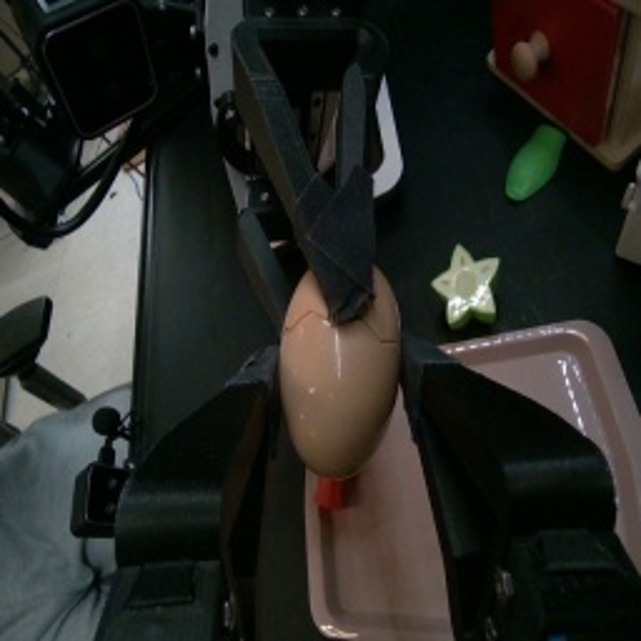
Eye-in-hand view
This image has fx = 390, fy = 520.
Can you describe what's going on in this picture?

Black gripper jaws are around a shiny brown egg with a zigzag seam, touched by another black gripper above, over a dark table with a pink tray, a star-shaped piece, a green object and a box with a red front.

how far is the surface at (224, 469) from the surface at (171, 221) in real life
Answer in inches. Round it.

20 inches

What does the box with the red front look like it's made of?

It seems to be made of wood, with its front painted red.

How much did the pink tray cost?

The photo can't tell.

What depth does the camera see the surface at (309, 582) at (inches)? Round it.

11 inches

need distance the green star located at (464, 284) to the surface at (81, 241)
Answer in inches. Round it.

93 inches

